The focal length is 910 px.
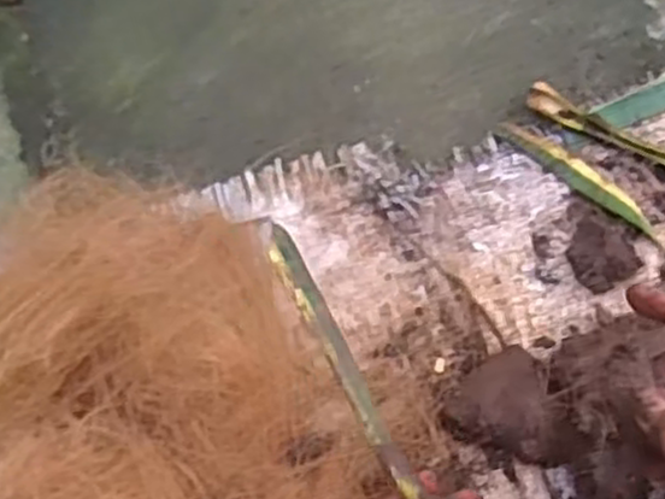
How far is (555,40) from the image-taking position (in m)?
0.755

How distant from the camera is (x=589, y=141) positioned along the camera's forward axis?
2.308 feet

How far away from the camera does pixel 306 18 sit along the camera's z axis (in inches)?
32.28

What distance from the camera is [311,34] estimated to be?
0.814m

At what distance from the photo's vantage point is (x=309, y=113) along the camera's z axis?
0.778 metres

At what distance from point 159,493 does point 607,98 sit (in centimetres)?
44.5

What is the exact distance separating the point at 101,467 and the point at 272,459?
101 millimetres

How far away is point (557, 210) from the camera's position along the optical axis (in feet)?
2.266

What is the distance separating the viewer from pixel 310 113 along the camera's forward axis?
2.550 feet

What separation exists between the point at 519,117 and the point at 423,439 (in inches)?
10.83

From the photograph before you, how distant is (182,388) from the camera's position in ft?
1.874

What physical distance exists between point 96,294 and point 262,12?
0.350 meters

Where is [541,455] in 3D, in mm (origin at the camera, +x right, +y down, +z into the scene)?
(141, 140, 595)

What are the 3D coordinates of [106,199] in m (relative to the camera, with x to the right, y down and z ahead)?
(-0.144, -0.031, 0.679)

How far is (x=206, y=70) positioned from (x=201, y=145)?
0.250ft

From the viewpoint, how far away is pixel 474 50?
2.530ft

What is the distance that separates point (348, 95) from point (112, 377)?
1.029 feet

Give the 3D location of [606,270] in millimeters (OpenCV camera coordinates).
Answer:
(204, 14, 651)
